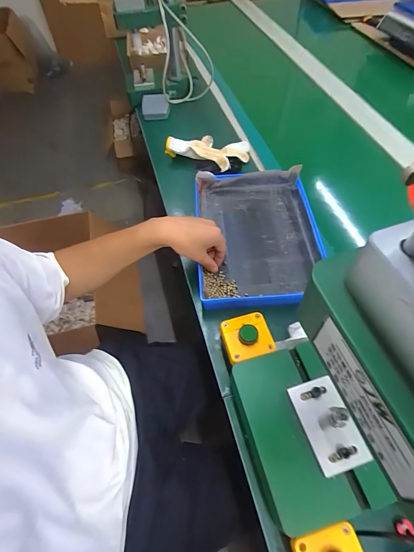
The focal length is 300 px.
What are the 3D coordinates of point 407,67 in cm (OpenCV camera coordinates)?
(74.7, -77.8, 111.7)

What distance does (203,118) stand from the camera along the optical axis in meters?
0.908

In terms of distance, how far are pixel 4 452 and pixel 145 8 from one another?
0.988m

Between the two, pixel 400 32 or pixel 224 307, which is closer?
pixel 224 307

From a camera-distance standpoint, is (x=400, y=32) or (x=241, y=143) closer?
(x=241, y=143)

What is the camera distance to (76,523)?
338 millimetres

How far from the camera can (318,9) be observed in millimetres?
1428

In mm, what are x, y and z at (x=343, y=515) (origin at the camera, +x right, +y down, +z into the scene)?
(148, 260, 325)

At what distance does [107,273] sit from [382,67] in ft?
4.558

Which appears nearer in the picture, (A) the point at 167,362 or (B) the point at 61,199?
(A) the point at 167,362

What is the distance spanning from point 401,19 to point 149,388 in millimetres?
1451

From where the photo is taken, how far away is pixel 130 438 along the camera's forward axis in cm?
49.8

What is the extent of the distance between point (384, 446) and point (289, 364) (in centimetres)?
27.5

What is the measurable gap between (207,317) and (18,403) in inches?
12.11

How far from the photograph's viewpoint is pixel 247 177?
682 millimetres

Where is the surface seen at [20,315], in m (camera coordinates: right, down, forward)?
(-0.208, 0.044, 0.336)

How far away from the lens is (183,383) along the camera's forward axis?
2.039 feet

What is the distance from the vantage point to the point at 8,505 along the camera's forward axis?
244 millimetres

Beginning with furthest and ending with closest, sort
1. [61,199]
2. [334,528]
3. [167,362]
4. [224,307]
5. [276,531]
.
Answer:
[61,199] → [167,362] → [224,307] → [276,531] → [334,528]

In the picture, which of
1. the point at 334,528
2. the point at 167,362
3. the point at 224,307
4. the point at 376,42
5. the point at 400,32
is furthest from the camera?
the point at 376,42

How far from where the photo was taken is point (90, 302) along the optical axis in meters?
1.338

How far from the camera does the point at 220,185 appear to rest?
2.249 feet

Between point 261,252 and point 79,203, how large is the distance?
144.7 cm
